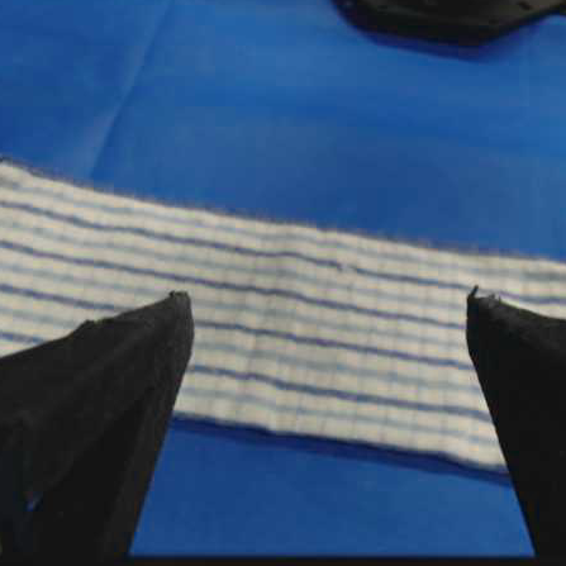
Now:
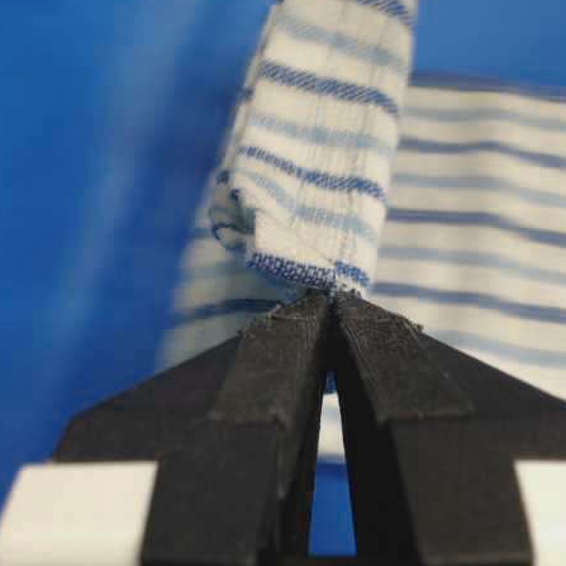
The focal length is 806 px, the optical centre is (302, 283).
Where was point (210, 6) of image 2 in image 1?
[114, 170]
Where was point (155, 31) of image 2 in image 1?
[76, 181]
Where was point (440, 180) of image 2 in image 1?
[247, 270]
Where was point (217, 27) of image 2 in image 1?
[117, 182]
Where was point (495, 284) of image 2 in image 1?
[274, 323]
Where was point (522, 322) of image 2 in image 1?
[288, 344]
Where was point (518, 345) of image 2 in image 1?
[284, 355]
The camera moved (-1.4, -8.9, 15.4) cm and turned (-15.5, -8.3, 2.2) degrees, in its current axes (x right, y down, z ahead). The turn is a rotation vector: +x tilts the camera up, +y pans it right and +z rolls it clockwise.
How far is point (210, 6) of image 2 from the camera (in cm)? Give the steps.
Same point in image 1: (114, 170)
Lens distortion: small
Corrected for the turn = (114, 170) rotated by (15.5, 8.3, -2.2) degrees = (216, -56)
Disparity in y = -56 - 6 = -62 px
Pixels from centre = -56 - 283 = -339 px
Depth = (focal length × move down - pixels from centre × move ahead) / disparity = (806 × (-8.9) - (-339) × 15.4) / (-62) = (-7173.4 - (-5220.6)) / (-62) = -1952.8 / (-62) = 31.5 cm
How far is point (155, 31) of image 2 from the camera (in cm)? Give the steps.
Same point in image 1: (76, 181)
Lens distortion: small
Corrected for the turn = (76, 181) rotated by (15.5, 8.3, -2.2) degrees = (179, -40)
Disparity in y = -40 - 31 = -71 px
Pixels from centre = -40 - 283 = -323 px
Depth = (focal length × move down - pixels from centre × move ahead) / disparity = (806 × (-8.9) - (-323) × 15.4) / (-71) = (-7173.4 - (-4974.2)) / (-71) = -2199.2 / (-71) = 31.0 cm
